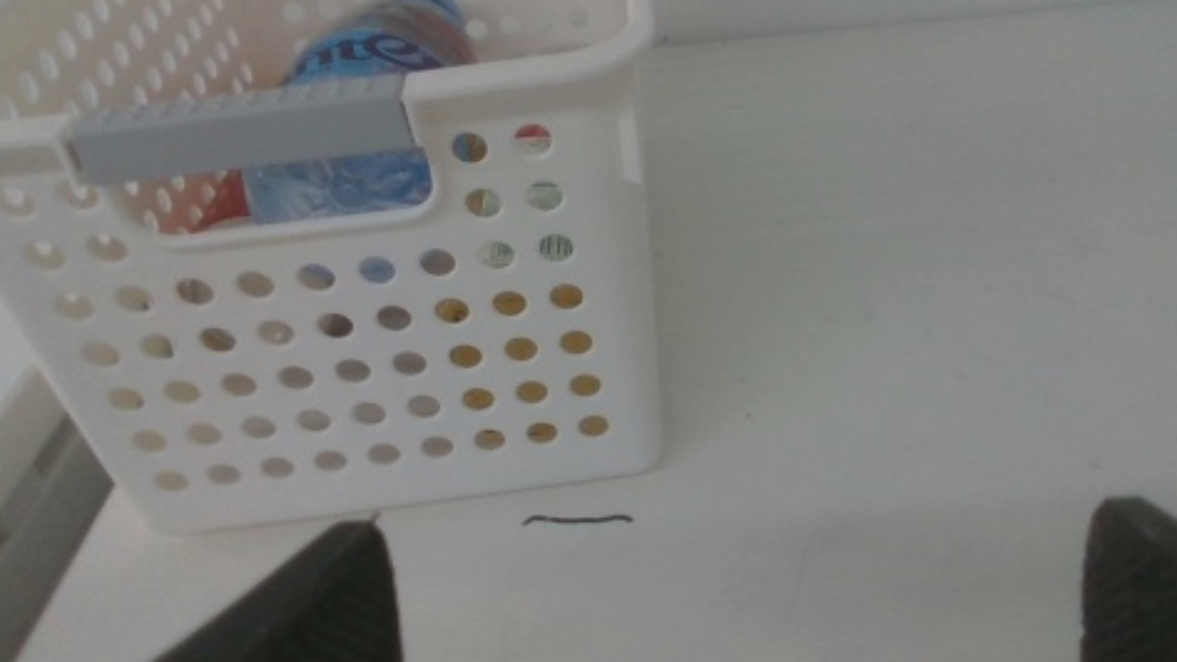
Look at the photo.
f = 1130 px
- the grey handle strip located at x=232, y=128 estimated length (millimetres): 76
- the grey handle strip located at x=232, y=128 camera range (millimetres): 244
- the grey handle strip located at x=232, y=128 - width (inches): 0.6
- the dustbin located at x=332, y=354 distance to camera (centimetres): 30.1
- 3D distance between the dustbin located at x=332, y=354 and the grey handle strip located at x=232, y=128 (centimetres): 7.7
